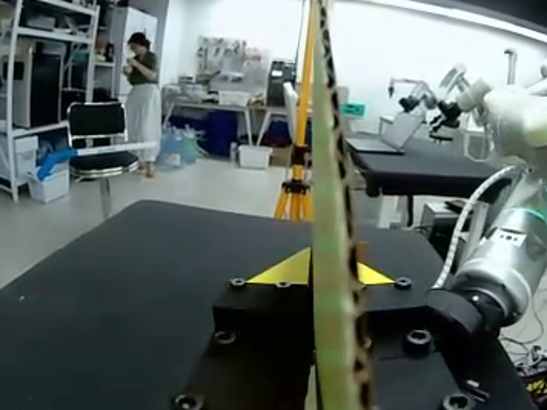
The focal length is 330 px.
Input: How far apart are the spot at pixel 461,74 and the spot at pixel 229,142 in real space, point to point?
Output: About 3.22 metres.
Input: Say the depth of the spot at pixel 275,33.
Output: About 4.34 metres.
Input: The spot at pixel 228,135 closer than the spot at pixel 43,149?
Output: No.
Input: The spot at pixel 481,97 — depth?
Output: About 1.17 metres.
